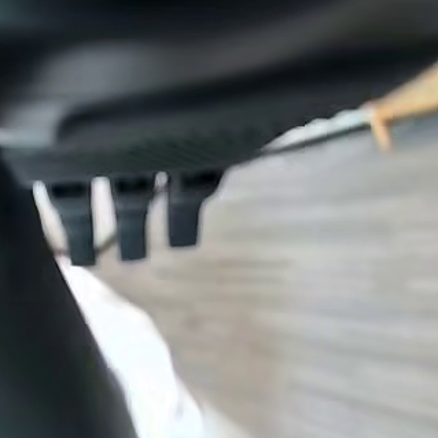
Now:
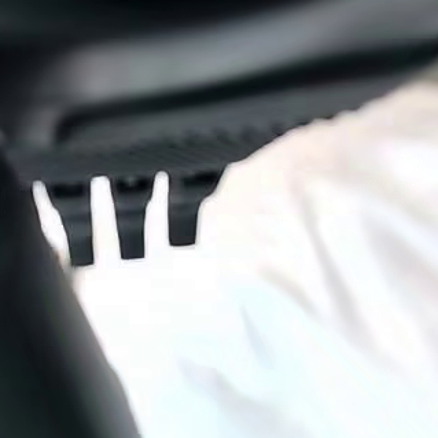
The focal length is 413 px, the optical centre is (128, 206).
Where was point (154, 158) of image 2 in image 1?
on the gripper
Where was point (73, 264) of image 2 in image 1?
on the gripper
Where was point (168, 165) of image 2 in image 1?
on the gripper
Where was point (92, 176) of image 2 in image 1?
on the gripper
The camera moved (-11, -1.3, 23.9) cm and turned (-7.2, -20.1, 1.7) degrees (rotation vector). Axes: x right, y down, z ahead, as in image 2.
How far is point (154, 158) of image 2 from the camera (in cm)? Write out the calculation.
Match in image 1: it moves with the camera, so can't triangulate
Estimated depth ≈ 8.1 cm
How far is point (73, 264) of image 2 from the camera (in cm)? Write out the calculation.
Match in image 1: it moves with the camera, so can't triangulate
Estimated depth ≈ 13.3 cm
